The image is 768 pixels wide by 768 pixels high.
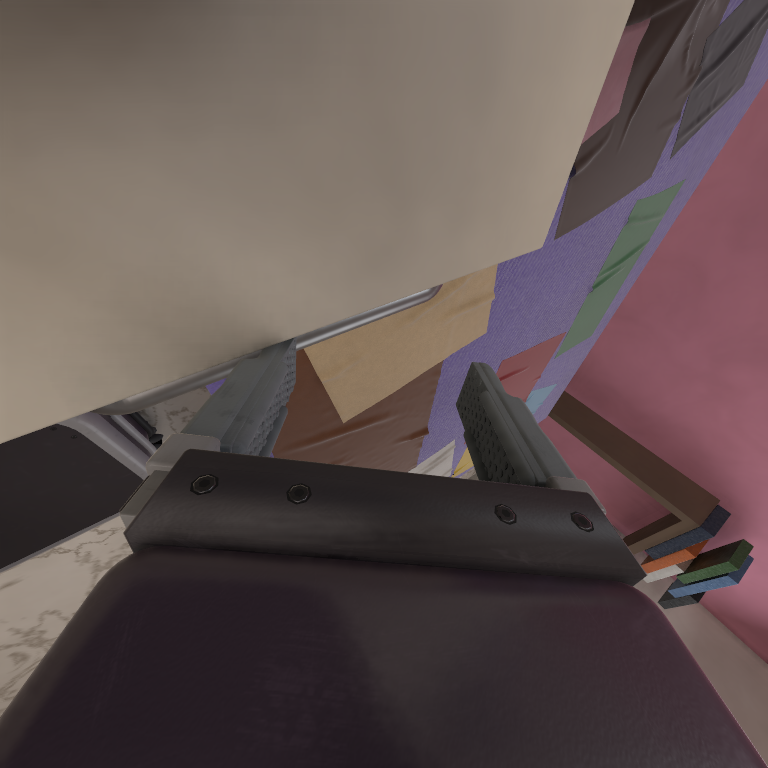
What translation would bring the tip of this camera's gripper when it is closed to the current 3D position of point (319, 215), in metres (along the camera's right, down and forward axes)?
(-0.021, -0.052, -0.050)

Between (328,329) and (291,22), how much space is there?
0.442 feet

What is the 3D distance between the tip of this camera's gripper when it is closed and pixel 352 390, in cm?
74.9

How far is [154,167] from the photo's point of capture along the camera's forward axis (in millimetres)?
75

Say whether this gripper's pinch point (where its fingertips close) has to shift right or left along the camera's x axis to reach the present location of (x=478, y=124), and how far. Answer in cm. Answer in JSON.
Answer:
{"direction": "right", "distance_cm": 3.7}

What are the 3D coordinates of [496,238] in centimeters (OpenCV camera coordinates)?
(6.1, -7.8, 16.1)

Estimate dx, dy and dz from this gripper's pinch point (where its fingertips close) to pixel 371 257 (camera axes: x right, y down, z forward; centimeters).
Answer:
(-0.4, -4.7, -2.8)

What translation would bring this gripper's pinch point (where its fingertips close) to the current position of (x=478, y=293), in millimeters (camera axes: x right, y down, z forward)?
(300, -280, 788)

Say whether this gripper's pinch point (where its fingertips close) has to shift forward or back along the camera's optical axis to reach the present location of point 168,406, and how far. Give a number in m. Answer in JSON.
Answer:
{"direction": "forward", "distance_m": 0.735}

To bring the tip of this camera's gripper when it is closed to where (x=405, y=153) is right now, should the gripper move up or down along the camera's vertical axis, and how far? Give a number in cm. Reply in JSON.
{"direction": "up", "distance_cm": 7.6}

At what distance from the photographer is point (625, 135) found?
856 millimetres

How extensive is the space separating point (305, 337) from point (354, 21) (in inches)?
5.36

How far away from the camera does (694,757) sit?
37 millimetres

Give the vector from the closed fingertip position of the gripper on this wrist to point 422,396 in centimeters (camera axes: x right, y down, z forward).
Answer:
(15.1, 5.5, 100.4)

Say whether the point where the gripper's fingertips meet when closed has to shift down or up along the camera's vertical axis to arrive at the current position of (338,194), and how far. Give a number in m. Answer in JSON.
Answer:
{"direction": "up", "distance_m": 0.059}

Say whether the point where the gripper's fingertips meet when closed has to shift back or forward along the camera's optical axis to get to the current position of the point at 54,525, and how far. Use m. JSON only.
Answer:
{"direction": "forward", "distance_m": 0.494}

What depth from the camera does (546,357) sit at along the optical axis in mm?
1658

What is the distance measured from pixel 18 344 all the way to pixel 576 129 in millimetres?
231

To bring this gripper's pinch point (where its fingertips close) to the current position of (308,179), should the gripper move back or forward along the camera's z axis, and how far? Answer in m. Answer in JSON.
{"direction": "back", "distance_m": 0.058}

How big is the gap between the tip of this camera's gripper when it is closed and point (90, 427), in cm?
69.7
